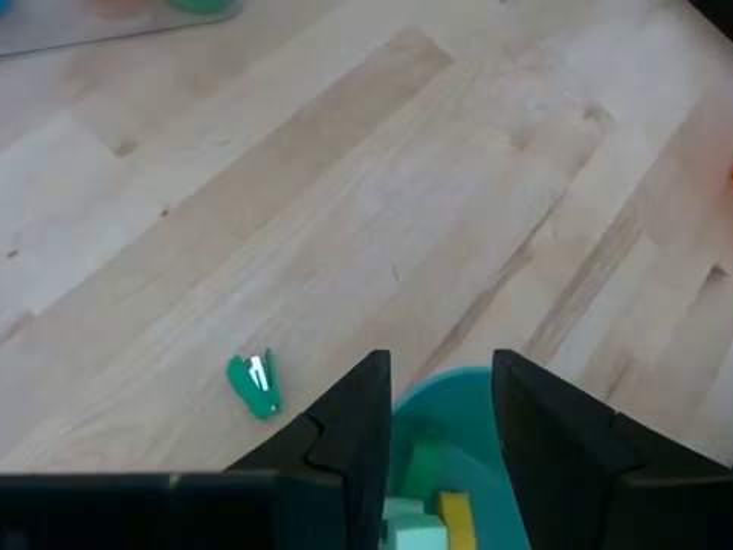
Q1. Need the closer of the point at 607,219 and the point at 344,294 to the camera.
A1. the point at 344,294

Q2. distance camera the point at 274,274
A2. approx. 12.8 inches

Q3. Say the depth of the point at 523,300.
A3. approx. 14.1 inches

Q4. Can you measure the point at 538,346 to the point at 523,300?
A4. approx. 1.4 inches

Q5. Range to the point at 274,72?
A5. approx. 14.6 inches

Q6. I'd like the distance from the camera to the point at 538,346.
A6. approx. 13.8 inches

